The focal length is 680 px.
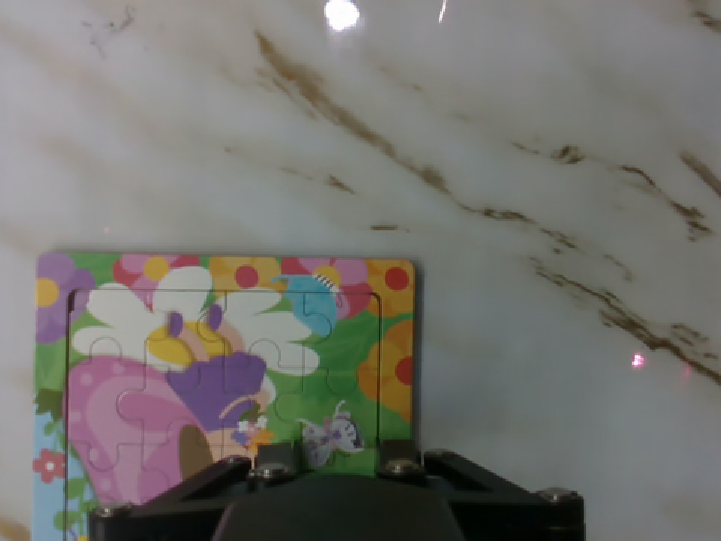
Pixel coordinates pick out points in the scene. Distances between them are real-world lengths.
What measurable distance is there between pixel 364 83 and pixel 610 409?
160mm

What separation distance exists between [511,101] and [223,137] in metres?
0.114

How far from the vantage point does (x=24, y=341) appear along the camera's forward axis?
269 millimetres

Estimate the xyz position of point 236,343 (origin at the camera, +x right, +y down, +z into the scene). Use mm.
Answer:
(-48, 28, 264)

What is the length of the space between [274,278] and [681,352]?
0.529ft

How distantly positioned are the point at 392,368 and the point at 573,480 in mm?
83

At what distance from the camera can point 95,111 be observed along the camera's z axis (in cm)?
26.7

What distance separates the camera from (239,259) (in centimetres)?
26.4

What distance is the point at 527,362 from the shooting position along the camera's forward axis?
0.269 metres

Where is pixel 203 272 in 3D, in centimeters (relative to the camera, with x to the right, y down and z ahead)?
(-6.1, 0.1, 26.4)

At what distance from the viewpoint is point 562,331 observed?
0.268 m

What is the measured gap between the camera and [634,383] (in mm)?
269

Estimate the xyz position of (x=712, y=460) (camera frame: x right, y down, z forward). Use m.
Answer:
(0.137, 0.074, 0.269)

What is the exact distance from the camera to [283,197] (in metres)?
0.268

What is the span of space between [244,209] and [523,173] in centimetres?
11.1

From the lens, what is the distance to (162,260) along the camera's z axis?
264 millimetres

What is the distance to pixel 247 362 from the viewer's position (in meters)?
0.264

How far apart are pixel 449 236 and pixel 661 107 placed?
96 mm
